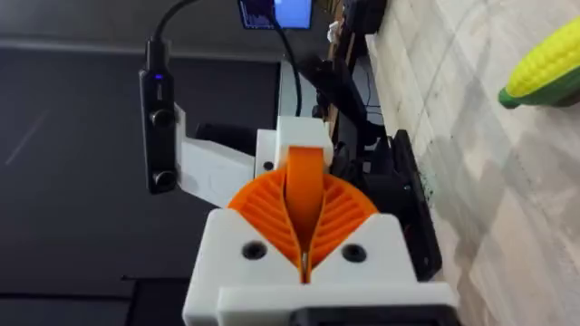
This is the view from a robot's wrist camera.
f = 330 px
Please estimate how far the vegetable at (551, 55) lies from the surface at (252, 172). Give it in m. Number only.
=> 0.22
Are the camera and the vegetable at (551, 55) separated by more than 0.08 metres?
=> yes
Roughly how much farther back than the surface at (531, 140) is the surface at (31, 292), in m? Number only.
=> 1.84
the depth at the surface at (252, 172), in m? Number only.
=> 0.29
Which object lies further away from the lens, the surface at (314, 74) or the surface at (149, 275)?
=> surface at (149, 275)
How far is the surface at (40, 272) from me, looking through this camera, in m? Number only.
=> 2.15
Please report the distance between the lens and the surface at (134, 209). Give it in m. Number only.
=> 2.46
